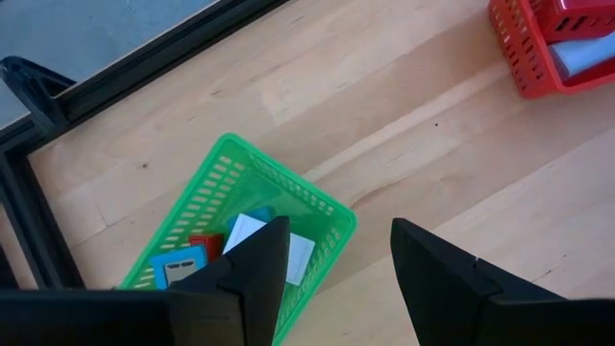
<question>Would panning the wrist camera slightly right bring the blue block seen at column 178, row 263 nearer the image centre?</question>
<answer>No</answer>
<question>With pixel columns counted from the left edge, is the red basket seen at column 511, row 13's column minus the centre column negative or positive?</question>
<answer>Positive</answer>
